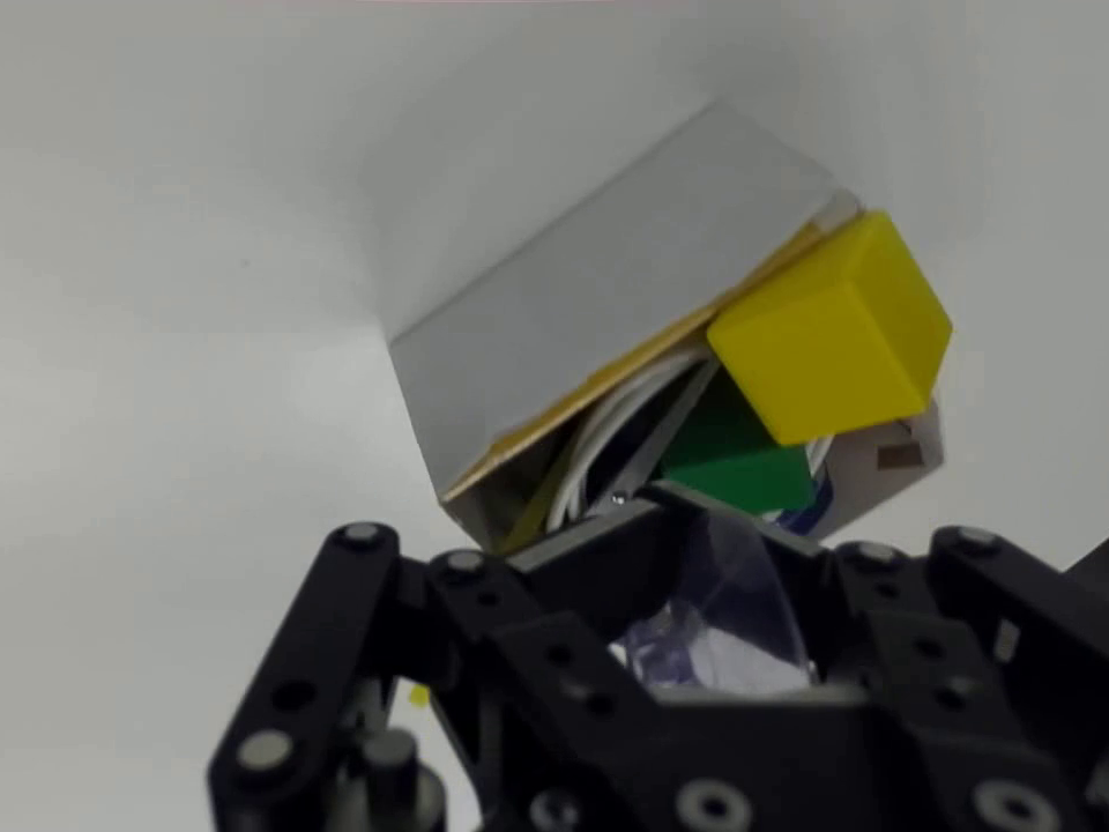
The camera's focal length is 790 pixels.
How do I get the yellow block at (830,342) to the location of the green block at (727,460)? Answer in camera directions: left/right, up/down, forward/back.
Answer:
left: 1.2 cm, down: 3.8 cm and forward: 6.2 cm
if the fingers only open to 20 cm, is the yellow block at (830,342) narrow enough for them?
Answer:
yes
